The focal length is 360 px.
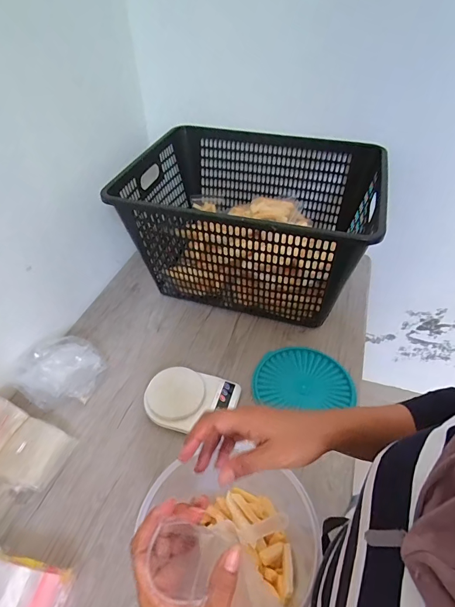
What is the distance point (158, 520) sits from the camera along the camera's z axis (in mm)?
294

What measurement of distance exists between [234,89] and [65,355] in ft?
2.212

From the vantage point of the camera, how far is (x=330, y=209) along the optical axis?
98.2 centimetres

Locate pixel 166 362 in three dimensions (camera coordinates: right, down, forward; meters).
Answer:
(-0.136, 0.131, 0.796)

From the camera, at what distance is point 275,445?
1.095 feet

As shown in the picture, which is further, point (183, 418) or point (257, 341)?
point (257, 341)

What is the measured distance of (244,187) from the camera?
101.8 centimetres

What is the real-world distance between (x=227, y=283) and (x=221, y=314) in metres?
0.116

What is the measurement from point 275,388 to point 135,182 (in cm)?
55.0

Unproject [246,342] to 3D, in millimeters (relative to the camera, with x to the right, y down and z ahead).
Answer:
(44, 92, 832)

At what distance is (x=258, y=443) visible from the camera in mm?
349

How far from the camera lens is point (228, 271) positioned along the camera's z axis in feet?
2.519

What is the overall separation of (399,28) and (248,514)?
2.158 ft

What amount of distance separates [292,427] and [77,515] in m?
0.467

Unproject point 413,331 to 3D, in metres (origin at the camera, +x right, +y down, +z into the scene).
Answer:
(0.641, 0.098, 1.229)

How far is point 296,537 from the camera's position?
1.697ft

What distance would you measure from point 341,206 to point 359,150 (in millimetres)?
147

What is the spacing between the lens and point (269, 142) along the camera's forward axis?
36.24 inches

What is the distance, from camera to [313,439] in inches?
13.30

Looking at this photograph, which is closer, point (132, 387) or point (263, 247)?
point (263, 247)

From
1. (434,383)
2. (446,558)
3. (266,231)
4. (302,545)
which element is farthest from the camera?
(434,383)

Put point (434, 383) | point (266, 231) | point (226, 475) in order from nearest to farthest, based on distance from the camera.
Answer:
point (226, 475), point (266, 231), point (434, 383)

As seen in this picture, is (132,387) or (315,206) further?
(315,206)
